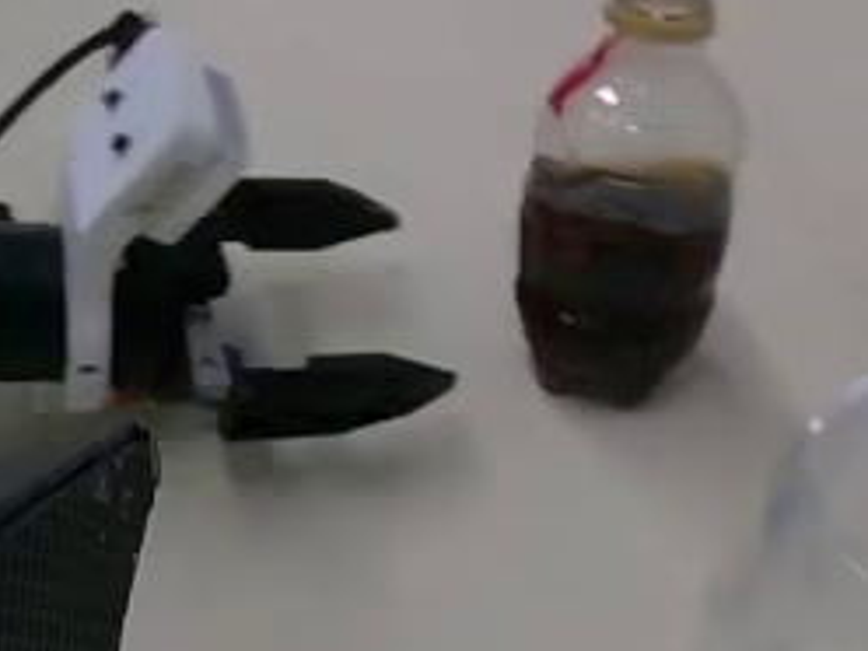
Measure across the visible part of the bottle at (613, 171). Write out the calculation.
Physical size ≈ 5.9 cm
Endpoints: (538, 157), (730, 193)
Apparent size = √((730 - 538)² + (193 - 157)²) = 195 px
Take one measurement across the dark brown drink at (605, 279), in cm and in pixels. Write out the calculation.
Physical size ≈ 6.1 cm
Endpoints: (521, 272), (712, 288)
Apparent size = √((712 - 521)² + (288 - 272)²) = 192 px
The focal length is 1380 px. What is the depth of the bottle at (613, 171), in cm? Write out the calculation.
Distance = focal length · physical size / apparent size = 1380 · 5.9 / 195 = 41.8 cm
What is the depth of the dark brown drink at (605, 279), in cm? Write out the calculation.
Distance = focal length · physical size / apparent size = 1380 · 6.1 / 192 = 43.8 cm
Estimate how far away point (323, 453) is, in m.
0.440
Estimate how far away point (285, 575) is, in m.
0.406
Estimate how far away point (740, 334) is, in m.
0.492
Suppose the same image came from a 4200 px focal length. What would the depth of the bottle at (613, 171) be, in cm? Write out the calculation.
Distance = focal length · physical size / apparent size = 4200 · 5.9 / 195 = 127.1 cm
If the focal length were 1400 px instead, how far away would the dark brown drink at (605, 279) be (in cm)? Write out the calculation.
Distance = focal length · physical size / apparent size = 1400 · 6.1 / 192 = 44.5 cm
